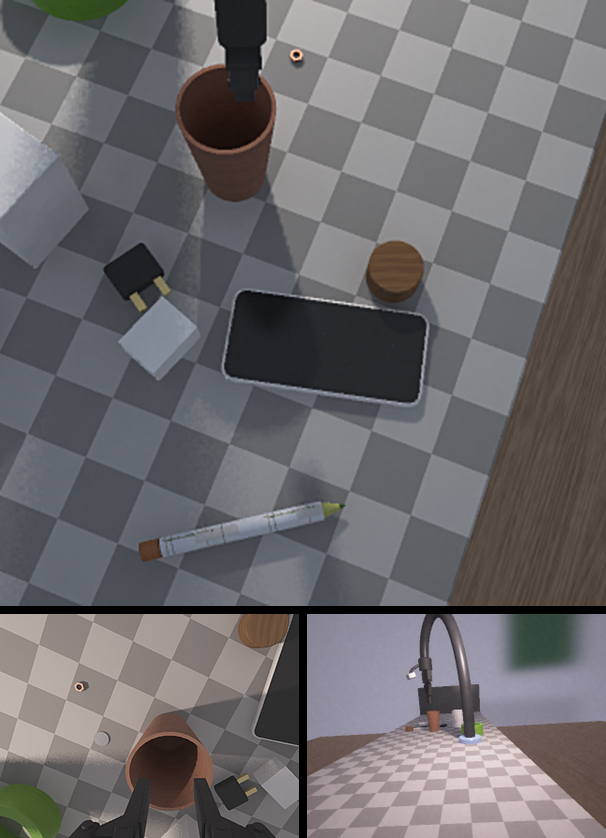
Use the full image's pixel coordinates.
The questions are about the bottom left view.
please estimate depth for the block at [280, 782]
26.8 cm.

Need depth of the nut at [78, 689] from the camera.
27.9 cm.

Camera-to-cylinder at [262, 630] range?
22.5 cm.

